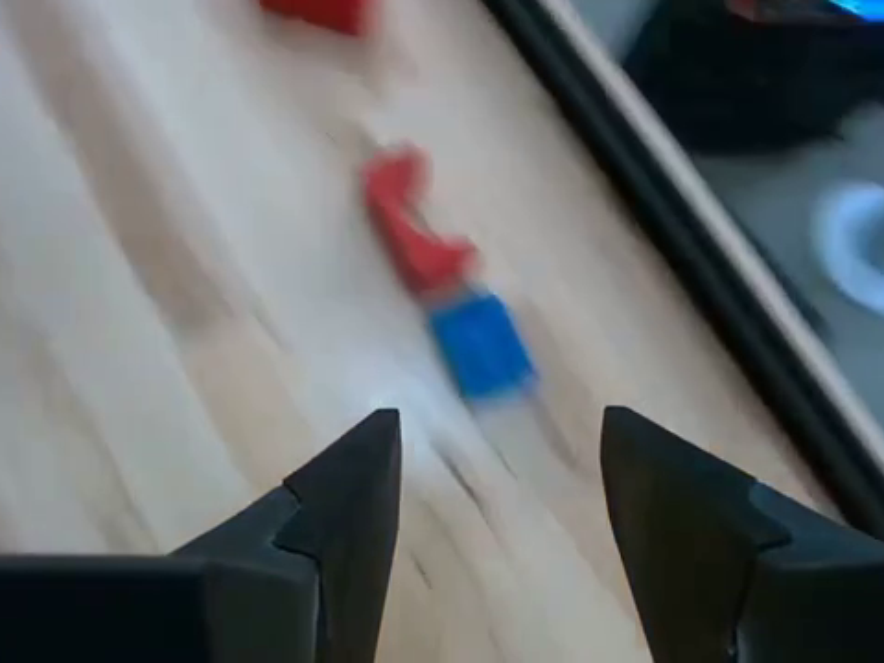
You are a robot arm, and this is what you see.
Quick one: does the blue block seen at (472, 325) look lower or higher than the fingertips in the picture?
higher
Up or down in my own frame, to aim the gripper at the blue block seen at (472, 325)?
down
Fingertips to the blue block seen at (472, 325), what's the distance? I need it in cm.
15.4 centimetres
